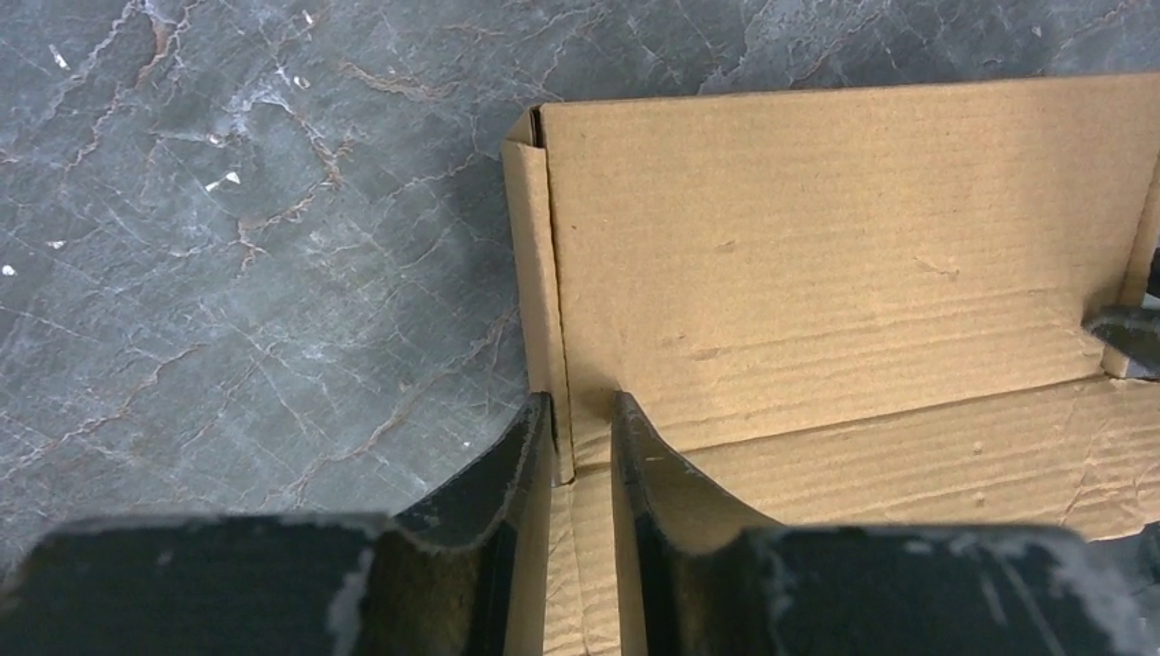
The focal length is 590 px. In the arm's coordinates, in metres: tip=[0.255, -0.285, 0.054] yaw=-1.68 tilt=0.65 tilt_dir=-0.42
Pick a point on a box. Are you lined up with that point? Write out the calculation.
Box: at (820, 263)
Going straight down, the gripper lands at: (581, 403)
Offset right in the image ≈ 0.061 m
Offset up in the image ≈ 0.034 m
Image right, in the arm's axes = (cos(yaw), sin(yaw)) = (cos(-1.68), sin(-1.68)) = (-0.109, -0.994)
Image up, in the arm's axes = (-sin(yaw), cos(yaw)) = (0.994, -0.109)
Move = offset right × image right + offset up × image up = 0.061 × (-0.109, -0.994) + 0.034 × (0.994, -0.109) = (0.027, -0.064) m
Target = tip + move = (0.255, -0.285) + (0.027, -0.064) = (0.282, -0.349) m
Distance to move = √(0.027² + (-0.064)²) = 0.069 m
Lined up (within 0.02 m)? 0.069 ≥ 0.02, so no
